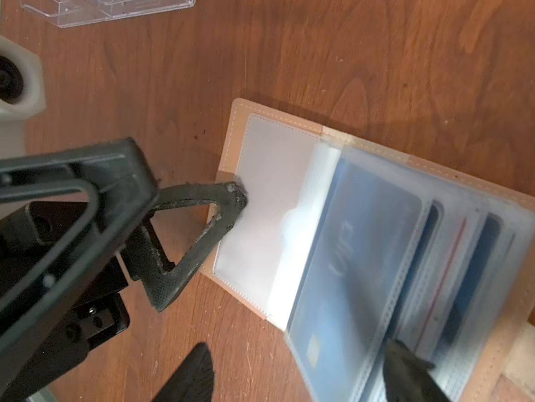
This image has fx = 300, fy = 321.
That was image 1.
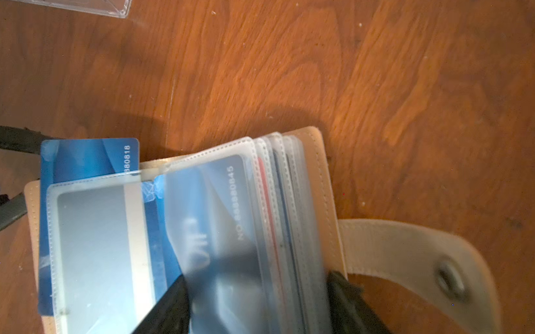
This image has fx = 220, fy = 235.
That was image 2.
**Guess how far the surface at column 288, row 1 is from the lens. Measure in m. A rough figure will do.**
0.11

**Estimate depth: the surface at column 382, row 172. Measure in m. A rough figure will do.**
0.09

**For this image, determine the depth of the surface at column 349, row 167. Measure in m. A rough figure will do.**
0.10

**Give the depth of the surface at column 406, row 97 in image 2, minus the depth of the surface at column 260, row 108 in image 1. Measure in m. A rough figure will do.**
-0.08

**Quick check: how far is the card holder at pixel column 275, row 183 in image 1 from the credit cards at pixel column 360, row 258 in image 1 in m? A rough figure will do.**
0.07

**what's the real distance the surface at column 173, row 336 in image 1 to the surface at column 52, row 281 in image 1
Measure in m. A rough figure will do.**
0.16

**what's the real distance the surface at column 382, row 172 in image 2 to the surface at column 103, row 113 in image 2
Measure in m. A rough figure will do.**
0.16

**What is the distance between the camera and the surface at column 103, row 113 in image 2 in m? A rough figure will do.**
0.14

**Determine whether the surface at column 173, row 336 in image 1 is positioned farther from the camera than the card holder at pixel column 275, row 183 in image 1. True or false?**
True.

